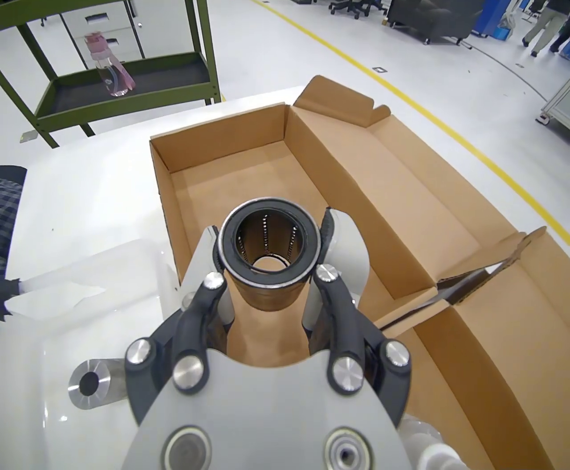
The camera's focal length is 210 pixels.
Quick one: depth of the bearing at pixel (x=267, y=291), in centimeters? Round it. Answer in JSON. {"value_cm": 10}
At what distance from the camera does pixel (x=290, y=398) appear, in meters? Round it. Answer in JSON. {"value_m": 0.05}
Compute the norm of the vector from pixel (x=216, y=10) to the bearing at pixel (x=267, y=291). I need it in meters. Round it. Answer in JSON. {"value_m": 3.86}
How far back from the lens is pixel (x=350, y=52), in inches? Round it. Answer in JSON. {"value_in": 77}
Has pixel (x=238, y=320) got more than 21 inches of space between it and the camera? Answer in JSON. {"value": false}
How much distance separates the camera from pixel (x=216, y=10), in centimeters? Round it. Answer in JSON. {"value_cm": 258}
